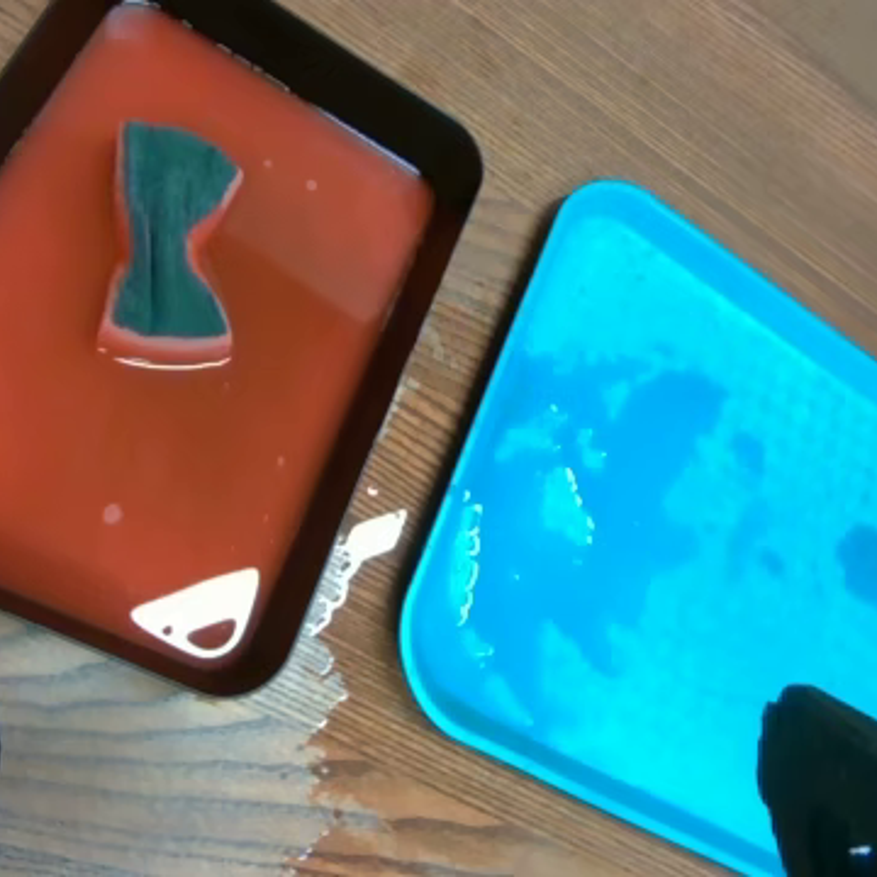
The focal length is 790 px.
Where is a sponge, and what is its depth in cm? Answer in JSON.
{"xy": [179, 179], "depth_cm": 31.2}
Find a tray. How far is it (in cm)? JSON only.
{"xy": [732, 527], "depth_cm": 42.4}
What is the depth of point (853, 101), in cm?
54.8
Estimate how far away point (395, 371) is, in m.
0.336
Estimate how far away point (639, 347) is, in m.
0.423
